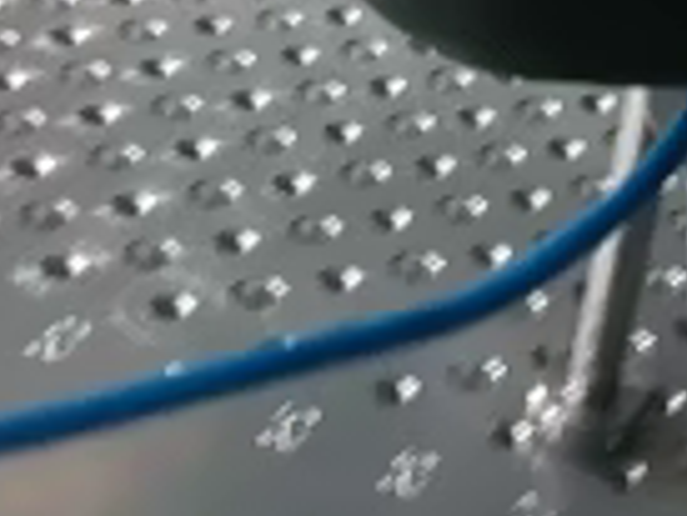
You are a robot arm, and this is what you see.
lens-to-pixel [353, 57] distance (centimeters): 33
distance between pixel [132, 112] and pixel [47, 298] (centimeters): 6
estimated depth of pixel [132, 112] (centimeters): 30
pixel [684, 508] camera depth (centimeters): 23
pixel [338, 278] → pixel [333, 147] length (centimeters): 4
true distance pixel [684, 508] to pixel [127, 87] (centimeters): 14
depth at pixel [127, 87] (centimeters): 31
